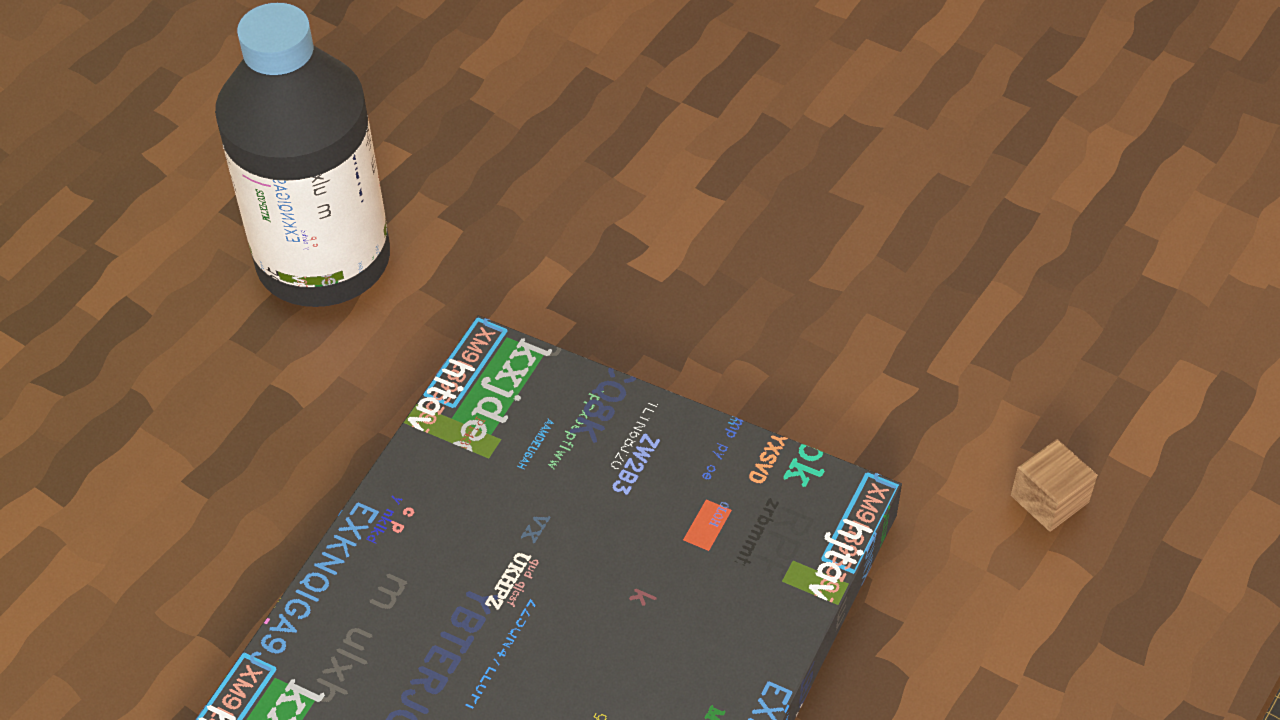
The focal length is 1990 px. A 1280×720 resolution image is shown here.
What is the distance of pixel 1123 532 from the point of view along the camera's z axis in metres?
0.86

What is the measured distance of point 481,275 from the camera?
94.6cm

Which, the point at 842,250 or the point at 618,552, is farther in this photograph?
the point at 842,250

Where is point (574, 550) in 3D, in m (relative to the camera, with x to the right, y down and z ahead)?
(-0.027, 0.079, 0.822)

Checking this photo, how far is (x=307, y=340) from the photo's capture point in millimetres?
924

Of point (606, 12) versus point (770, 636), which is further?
point (606, 12)

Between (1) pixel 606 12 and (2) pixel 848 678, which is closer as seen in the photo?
(2) pixel 848 678

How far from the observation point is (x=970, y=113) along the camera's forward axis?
3.300 ft

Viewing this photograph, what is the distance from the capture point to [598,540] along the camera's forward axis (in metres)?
0.82

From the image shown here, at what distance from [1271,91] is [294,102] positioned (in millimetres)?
497

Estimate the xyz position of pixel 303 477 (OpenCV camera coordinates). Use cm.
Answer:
(-14.8, 5.2, 87.8)

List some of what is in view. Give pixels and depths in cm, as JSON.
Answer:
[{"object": "bottle", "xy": [302, 163], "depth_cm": 85.8}]

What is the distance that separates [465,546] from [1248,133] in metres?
0.46

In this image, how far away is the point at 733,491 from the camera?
0.84 meters

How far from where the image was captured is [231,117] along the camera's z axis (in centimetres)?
85.8

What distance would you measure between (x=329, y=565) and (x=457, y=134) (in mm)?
271

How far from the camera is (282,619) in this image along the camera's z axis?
80.4 cm

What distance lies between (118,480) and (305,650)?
0.14m
